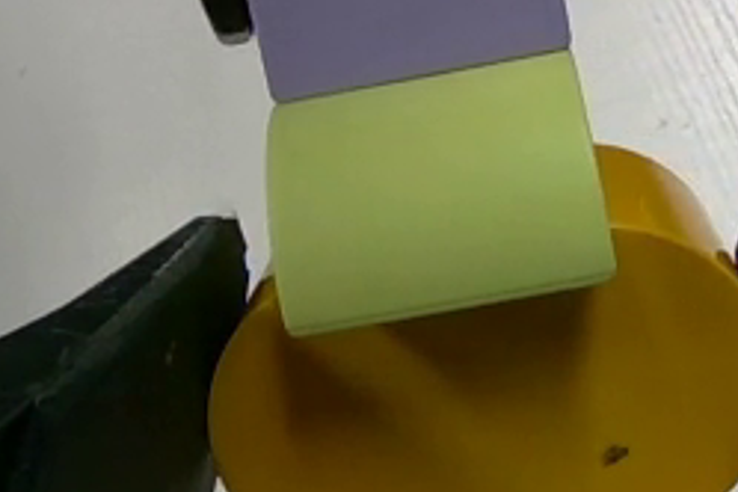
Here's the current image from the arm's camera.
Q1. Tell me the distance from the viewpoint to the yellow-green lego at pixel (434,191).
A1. About 0.111 meters.

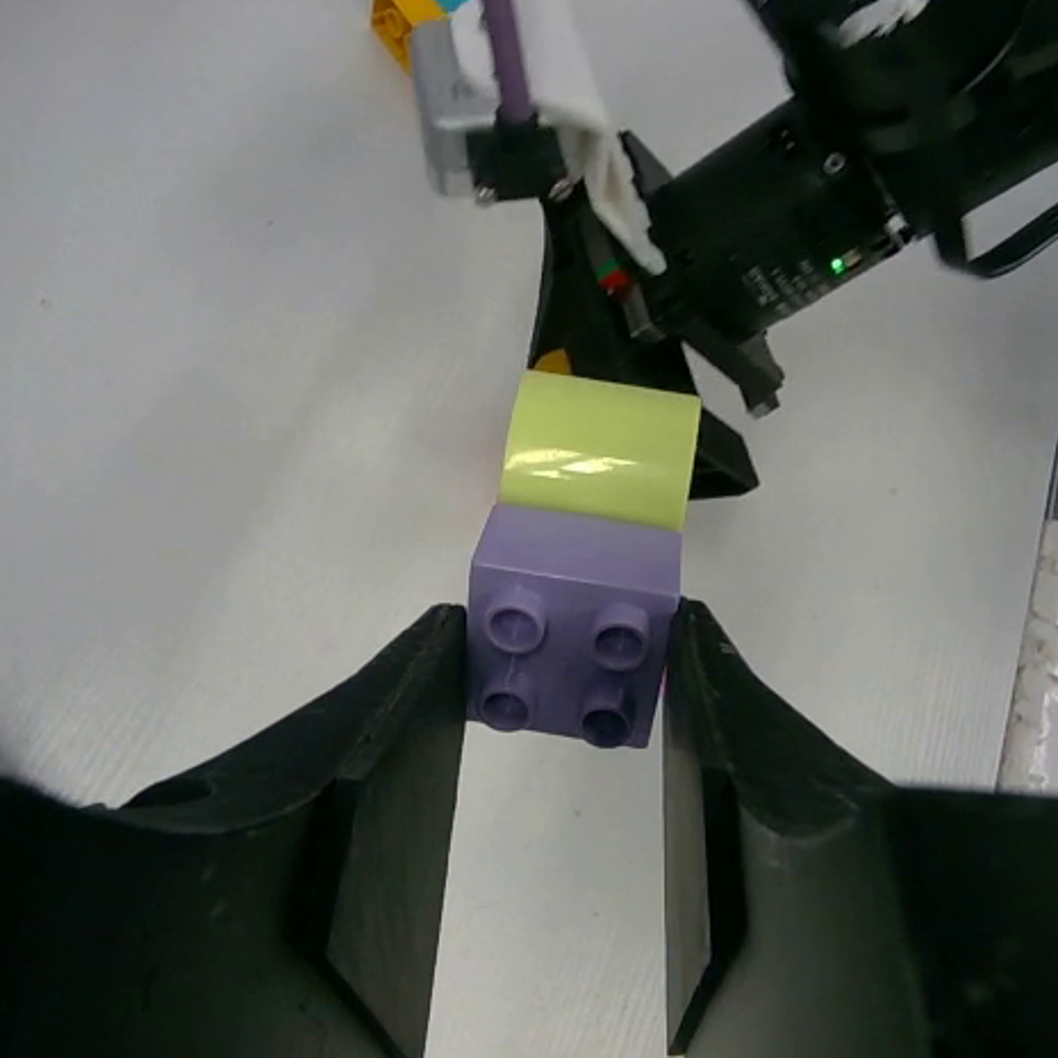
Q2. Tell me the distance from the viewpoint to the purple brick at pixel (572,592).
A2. About 0.130 meters.

